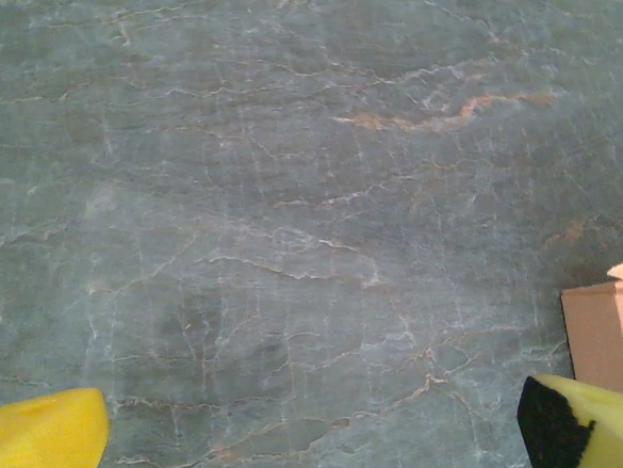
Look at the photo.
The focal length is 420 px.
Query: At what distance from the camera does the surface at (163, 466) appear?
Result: 20.1 centimetres.
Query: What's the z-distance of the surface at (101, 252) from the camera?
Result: 21.3 centimetres.
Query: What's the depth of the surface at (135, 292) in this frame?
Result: 21.4 centimetres.
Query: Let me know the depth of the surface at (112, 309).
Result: 20.9 centimetres.
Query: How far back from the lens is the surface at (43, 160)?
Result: 21.5 centimetres.
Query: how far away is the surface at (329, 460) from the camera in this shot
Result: 22.2 centimetres.
